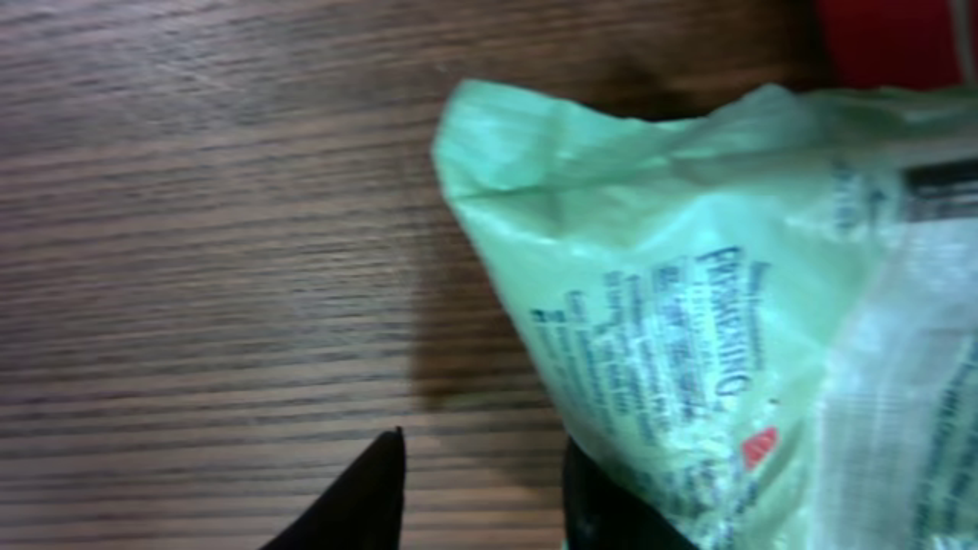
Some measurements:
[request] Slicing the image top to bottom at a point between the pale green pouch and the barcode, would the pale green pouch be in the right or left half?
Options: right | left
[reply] left
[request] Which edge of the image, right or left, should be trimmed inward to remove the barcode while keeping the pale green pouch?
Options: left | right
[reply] right
